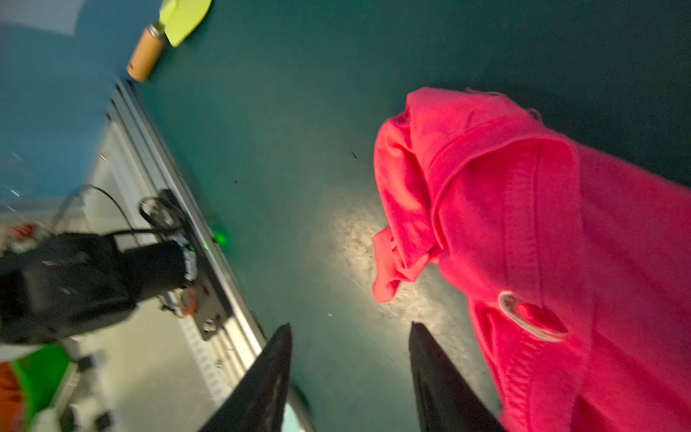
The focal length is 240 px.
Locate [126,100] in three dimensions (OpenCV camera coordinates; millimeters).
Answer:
(-357, -162, 394)

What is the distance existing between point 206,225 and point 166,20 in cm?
25.2

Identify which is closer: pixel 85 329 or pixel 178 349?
pixel 85 329

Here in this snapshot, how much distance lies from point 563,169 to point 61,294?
363 millimetres

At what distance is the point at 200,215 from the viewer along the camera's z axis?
1.068ft

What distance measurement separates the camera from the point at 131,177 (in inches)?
15.94

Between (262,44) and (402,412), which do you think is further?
(262,44)

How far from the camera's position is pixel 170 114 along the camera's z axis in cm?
34.2

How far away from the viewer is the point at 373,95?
0.198 metres

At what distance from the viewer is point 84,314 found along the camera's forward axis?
0.210 meters

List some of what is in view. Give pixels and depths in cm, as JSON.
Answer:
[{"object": "white neck label", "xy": [508, 303], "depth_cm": 12.6}]

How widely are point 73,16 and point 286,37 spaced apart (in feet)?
1.054

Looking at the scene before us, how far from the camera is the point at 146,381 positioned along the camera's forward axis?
42.6cm

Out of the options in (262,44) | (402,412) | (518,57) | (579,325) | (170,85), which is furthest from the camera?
(170,85)

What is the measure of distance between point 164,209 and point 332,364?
29.5cm

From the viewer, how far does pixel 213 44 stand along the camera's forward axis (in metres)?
0.288

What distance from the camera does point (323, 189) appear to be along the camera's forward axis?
0.747 ft

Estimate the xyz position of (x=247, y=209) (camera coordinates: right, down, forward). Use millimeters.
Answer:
(-112, 3, 280)
